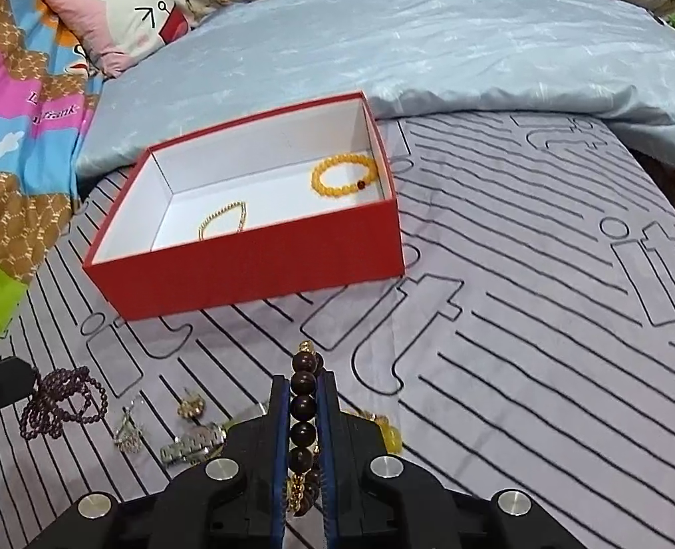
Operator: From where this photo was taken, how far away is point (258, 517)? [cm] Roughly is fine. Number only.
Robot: 7
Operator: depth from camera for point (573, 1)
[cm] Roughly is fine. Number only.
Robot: 71
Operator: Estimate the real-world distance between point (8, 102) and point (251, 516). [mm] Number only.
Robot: 802
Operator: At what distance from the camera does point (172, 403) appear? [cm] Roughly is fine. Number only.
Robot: 25
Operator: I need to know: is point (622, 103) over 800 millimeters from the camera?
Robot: nope
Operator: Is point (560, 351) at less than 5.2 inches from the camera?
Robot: nope
